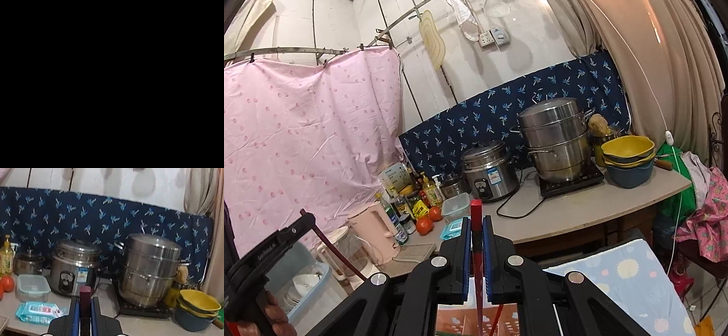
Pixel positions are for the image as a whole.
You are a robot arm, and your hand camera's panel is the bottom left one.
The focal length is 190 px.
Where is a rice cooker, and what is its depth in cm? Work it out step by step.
Pixel: (75, 268)
Edges: (51, 266), (97, 270)
Apparent size = sqrt((97 - 51)^2 + (270 - 266)^2) = 46 px
Real size: about 23.0 cm
Distance from the camera = focal length * real size / apparent size = 190 * 23.0 / 46 = 95.0 cm
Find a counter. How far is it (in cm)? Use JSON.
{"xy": [146, 330], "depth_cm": 74.5}
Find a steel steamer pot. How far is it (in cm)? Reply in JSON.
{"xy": [149, 268], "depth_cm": 80.4}
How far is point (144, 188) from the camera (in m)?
1.18
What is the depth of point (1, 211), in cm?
113.3
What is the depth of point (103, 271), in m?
1.23
